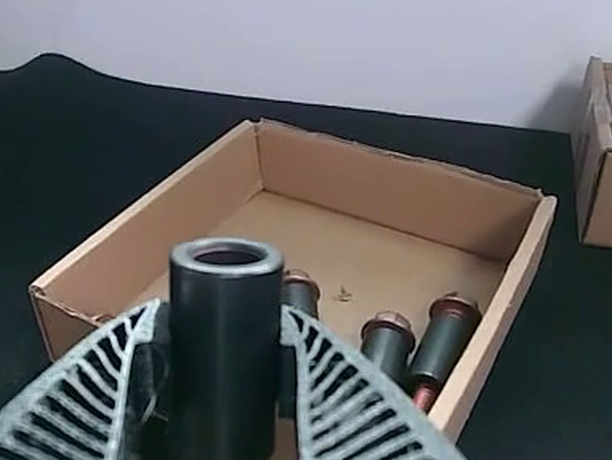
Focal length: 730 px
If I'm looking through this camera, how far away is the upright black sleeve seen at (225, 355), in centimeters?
11.9 cm
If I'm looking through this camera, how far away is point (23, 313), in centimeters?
31.4 cm
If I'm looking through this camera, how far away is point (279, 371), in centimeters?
12.6 cm
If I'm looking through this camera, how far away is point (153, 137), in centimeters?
44.3 cm
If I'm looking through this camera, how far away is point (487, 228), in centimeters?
33.6 cm
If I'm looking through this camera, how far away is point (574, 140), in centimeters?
42.6 cm
